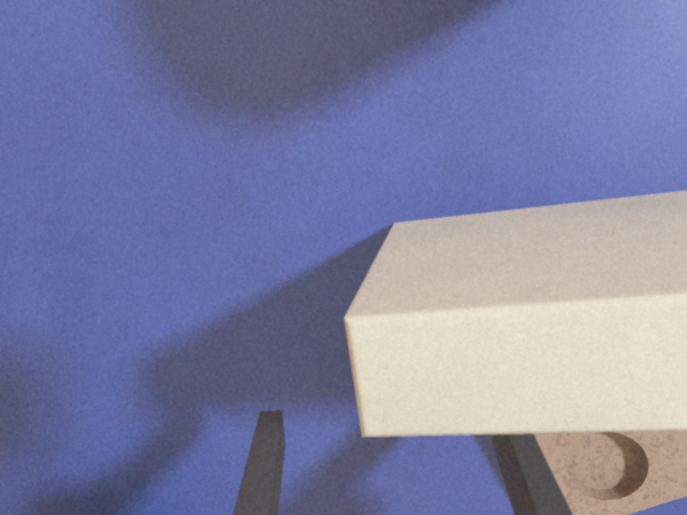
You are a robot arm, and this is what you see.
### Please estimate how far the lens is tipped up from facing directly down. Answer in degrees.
17

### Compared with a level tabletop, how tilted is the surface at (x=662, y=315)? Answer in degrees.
0

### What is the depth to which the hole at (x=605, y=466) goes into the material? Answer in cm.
0.5

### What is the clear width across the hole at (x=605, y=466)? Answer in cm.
2.2

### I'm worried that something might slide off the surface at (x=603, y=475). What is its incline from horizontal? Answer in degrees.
0

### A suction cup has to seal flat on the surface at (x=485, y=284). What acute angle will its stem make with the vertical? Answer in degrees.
90

